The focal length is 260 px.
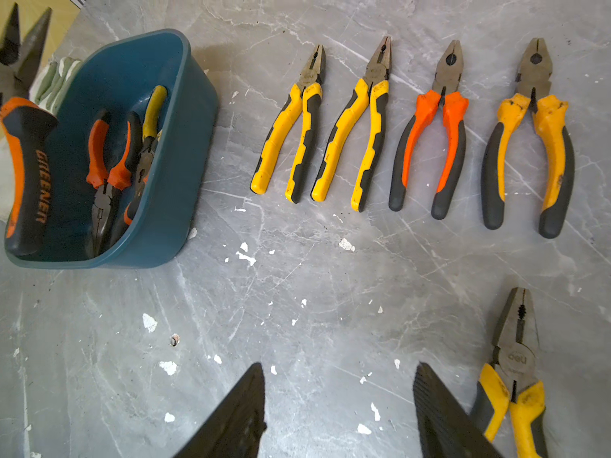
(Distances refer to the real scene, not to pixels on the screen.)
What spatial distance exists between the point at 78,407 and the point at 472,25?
520 mm

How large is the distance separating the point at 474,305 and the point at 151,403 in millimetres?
282

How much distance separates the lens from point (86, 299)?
1.004 feet

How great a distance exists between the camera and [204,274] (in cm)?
26.5

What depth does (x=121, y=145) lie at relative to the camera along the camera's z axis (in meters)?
0.349

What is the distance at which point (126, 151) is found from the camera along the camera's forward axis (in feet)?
1.050

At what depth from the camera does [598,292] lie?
0.153 meters

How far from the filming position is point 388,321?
0.194 meters

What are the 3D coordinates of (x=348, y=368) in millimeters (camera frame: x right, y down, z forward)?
(34, 100, 194)

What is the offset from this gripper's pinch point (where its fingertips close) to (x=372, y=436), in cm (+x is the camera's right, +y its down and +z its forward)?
(3.7, 8.5, 8.2)

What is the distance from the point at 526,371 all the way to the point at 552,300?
0.052 metres

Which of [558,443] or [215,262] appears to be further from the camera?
[215,262]

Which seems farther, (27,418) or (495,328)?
(27,418)

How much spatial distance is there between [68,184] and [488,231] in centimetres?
41.6

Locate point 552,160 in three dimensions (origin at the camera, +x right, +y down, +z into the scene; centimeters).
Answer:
(18.7, -4.8, 17.6)

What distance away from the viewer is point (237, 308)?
24.1cm

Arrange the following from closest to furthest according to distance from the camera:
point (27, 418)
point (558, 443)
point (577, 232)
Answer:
point (558, 443) < point (577, 232) < point (27, 418)

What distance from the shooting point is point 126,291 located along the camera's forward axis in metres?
0.291

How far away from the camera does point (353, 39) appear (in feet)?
0.964

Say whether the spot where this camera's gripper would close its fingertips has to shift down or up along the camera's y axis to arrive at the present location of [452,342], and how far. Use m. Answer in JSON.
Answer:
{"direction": "down", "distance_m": 0.026}

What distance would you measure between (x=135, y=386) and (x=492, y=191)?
34.3cm

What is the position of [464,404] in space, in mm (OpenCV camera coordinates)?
(109, 112, 164)

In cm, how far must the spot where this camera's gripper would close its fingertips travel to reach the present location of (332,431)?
12.6

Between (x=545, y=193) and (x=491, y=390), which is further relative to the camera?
(x=545, y=193)

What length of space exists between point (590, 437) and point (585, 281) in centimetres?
9.0

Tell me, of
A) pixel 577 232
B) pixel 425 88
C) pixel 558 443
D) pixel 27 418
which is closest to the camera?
pixel 558 443

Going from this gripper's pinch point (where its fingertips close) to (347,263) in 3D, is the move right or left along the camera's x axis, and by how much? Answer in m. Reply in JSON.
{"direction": "right", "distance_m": 0.026}
